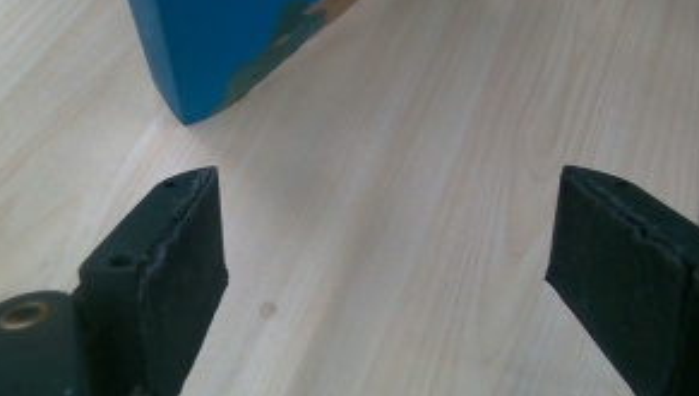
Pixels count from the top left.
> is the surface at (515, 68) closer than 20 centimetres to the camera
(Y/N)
N.
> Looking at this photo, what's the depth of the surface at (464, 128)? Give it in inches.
The surface at (464, 128) sits about 9.3 inches away.
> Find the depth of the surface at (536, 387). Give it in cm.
Approximately 19.8 centimetres.
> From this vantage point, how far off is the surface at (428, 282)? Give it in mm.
Its depth is about 207 millimetres.
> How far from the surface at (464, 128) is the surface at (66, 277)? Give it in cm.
Approximately 17.3 centimetres.
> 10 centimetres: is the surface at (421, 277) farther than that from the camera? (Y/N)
Y.
